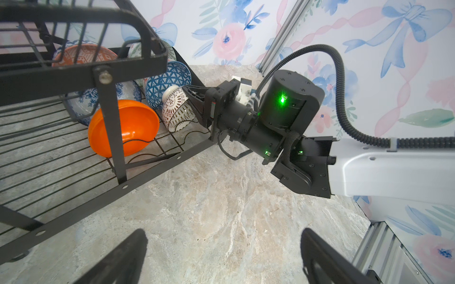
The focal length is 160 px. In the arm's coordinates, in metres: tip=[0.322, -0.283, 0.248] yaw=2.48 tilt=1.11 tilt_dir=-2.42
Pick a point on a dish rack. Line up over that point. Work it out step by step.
Dish rack: pixel (59, 182)
Going straight down, the gripper lands at: (172, 256)
Offset right in the image ~ -0.197 m
Offset up in the image ~ 0.094 m
Image right, in the arm's axes = (cos(yaw), sin(yaw)) = (cos(2.48), sin(2.48)) = (-0.789, 0.614)
Image up, in the arm's axes = (-sin(yaw), cos(yaw)) = (-0.614, -0.789)
Move = offset right * image right + offset up * image up = -0.197 * (-0.789, 0.614) + 0.094 * (-0.614, -0.789) = (0.098, -0.195) m
Target = tip + move = (0.322, -0.283) + (0.098, -0.195) = (0.420, -0.478) m
Length of the move = sqrt(0.098**2 + (-0.195)**2) = 0.218 m
Lined up before the move (within 0.02 m)? 0.218 >= 0.02, so no
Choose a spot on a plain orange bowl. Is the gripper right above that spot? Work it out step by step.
Plain orange bowl: pixel (139, 120)
Going straight down, the gripper lands at: (172, 256)
Offset right in the image ~ -0.103 m
Offset up in the image ~ 0.200 m
Image right, in the arm's axes = (cos(yaw), sin(yaw)) = (cos(2.48), sin(2.48)) = (-0.789, 0.614)
Image up, in the arm's axes = (-sin(yaw), cos(yaw)) = (-0.614, -0.789)
Move = offset right * image right + offset up * image up = -0.103 * (-0.789, 0.614) + 0.200 * (-0.614, -0.789) = (-0.042, -0.221) m
Target = tip + move = (0.322, -0.283) + (-0.042, -0.221) = (0.280, -0.504) m
Length of the move = sqrt((-0.042)**2 + (-0.221)**2) = 0.225 m
Lined up (within 0.02 m)? 0.225 >= 0.02, so no
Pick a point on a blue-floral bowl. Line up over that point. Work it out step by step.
Blue-floral bowl: pixel (177, 75)
Going straight down, the gripper lands at: (172, 256)
Offset right in the image ~ -0.056 m, ignoring height (the point only appears right of the landing spot because of the viewpoint)
Offset up in the image ~ 0.326 m
Image right, in the arm's axes = (cos(yaw), sin(yaw)) = (cos(2.48), sin(2.48)) = (-0.789, 0.614)
Image up, in the arm's axes = (-sin(yaw), cos(yaw)) = (-0.614, -0.789)
Move = offset right * image right + offset up * image up = -0.056 * (-0.789, 0.614) + 0.326 * (-0.614, -0.789) = (-0.156, -0.292) m
Target = tip + move = (0.322, -0.283) + (-0.156, -0.292) = (0.166, -0.575) m
Length of the move = sqrt((-0.156)**2 + (-0.292)**2) = 0.331 m
Lined up before the move (within 0.02 m)? 0.331 >= 0.02, so no
